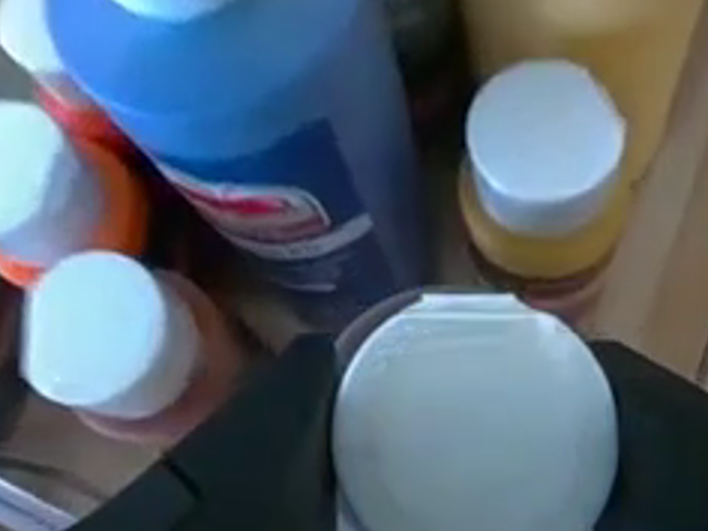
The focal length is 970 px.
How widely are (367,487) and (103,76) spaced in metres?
0.075

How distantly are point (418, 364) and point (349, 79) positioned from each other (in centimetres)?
6.6

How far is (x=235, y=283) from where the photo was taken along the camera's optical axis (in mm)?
236

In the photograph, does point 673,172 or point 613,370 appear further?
point 673,172

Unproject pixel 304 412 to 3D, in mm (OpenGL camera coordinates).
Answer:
(-4, -13, -86)

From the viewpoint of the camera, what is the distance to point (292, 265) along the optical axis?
0.201m

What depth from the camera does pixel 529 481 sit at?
90 mm

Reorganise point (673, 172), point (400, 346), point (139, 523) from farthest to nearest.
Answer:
point (673, 172) > point (400, 346) > point (139, 523)

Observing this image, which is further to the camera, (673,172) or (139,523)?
(673,172)

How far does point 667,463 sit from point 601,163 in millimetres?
89

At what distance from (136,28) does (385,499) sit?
76 mm

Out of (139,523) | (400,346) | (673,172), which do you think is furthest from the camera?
(673,172)

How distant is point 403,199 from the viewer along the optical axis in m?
0.204

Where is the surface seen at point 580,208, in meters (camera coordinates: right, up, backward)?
(0.039, 0.010, -0.167)

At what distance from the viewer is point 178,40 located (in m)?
0.132

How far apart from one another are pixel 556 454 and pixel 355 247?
114 mm

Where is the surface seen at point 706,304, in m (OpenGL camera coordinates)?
(0.092, -0.010, -0.253)

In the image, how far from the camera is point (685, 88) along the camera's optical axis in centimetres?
26.9

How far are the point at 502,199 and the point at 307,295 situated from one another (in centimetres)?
7.0

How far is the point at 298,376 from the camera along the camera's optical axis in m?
0.095

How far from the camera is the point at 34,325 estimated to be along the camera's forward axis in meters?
0.170

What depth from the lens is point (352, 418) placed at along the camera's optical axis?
92 mm
